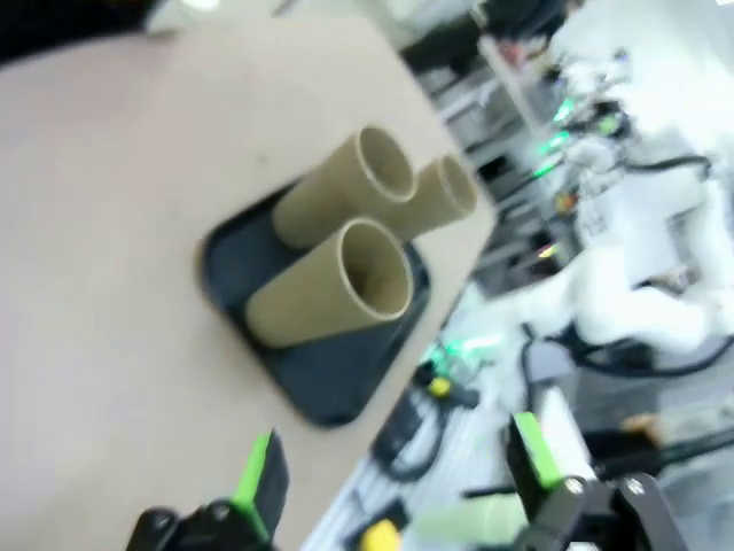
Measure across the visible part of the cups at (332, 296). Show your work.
True span ≈ 7.6 cm
Edges: (303, 257), (358, 329)
Span in the image = sqrt((358 - 303)^2 + (329 - 257)^2) = 91 px
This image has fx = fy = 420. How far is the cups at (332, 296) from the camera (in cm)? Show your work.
Depth = focal length * true span / span in the image = 420 * 7.6 / 91 = 35.1 cm
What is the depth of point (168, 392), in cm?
33.6
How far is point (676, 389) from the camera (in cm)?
272.0
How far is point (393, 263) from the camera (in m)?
0.375
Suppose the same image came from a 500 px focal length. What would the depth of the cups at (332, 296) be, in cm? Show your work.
Depth = focal length * true span / span in the image = 500 * 7.6 / 91 = 41.8 cm
